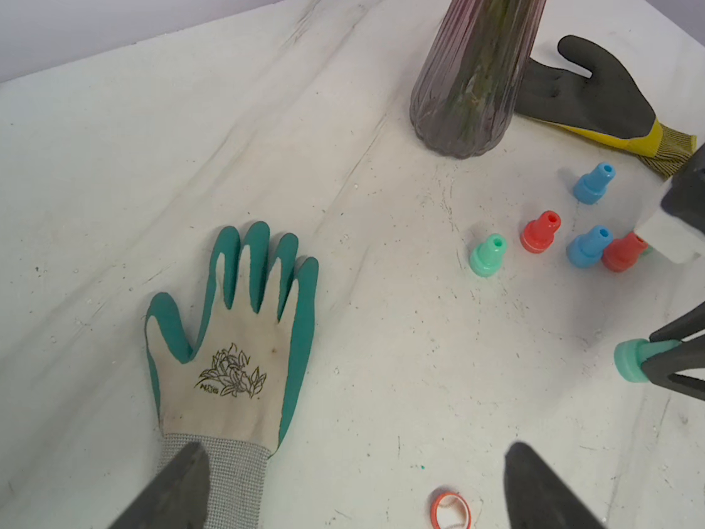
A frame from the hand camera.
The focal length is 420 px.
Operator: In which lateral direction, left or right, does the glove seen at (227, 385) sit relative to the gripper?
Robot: Easy: left.
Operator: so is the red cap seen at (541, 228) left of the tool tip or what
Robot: No.
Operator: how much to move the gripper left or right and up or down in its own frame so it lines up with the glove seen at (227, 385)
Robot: Move 9.8 centimeters left and 14.8 centimeters down.
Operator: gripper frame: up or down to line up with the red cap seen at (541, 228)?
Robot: You'd move down.
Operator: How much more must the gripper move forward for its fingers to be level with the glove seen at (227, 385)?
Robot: 16.5 centimeters in the pointing direction.
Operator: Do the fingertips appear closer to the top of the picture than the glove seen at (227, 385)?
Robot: No.
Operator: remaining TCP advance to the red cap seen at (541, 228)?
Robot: Looks like 27.1 centimeters.
